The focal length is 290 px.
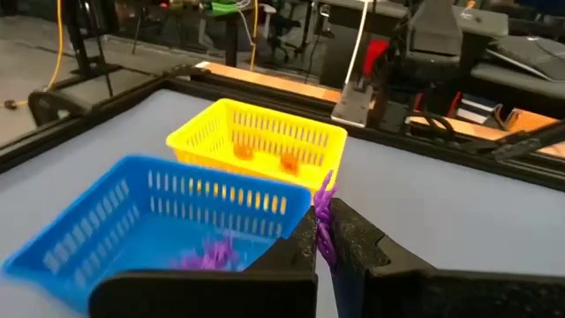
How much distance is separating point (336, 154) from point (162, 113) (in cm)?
26.6

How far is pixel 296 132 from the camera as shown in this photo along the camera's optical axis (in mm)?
328

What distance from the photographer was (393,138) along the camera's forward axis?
40.0 centimetres

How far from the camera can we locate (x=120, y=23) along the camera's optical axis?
326.6 centimetres

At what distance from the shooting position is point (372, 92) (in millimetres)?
537

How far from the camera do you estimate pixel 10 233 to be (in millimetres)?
219

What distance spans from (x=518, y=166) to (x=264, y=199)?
1.196ft

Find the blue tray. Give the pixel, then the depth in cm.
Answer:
(132, 220), 23.2 cm

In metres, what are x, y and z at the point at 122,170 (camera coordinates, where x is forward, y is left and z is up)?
(0.219, 0.126, -0.006)

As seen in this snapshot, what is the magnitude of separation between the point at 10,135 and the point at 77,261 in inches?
81.19

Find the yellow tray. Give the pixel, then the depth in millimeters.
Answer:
(264, 132), 339 millimeters

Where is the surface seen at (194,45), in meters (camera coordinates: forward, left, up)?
(3.198, 1.018, 1.307)

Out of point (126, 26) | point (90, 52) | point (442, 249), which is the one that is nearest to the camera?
point (442, 249)

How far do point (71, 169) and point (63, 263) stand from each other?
15.1cm

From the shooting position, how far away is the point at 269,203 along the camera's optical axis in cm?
22.8

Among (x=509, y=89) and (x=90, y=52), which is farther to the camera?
(x=90, y=52)

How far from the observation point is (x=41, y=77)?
7.597ft

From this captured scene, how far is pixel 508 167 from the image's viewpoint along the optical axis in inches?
14.85

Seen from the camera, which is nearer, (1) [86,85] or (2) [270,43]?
(1) [86,85]
